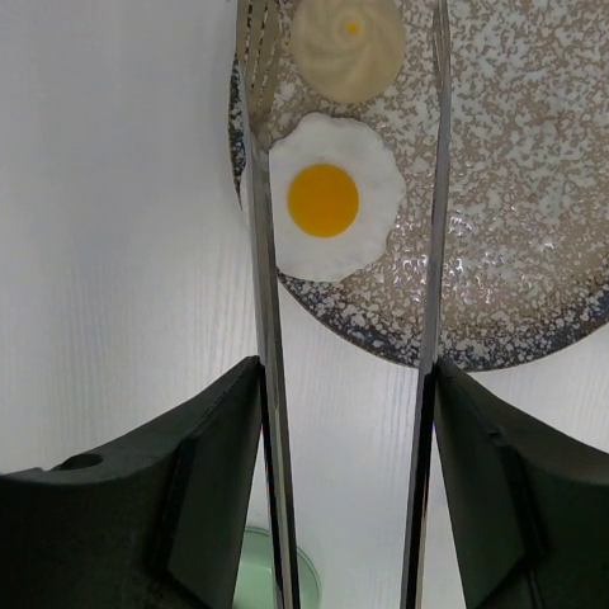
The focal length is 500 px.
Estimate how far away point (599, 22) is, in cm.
26.9
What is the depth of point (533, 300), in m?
0.300
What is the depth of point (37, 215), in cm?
28.6
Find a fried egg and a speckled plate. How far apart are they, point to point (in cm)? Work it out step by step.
Fried egg: pixel (336, 180), depth ~ 27.1 cm
Speckled plate: pixel (590, 100), depth ~ 27.8 cm
Difference in the image plane ~ 15.1 cm
Depth difference = 27.8 - 27.1 = 0.7 cm
Total distance = sqrt(difference in the image plane**2 + depth difference**2) = sqrt(15.1**2 + 0.7**2) = 15.1 cm
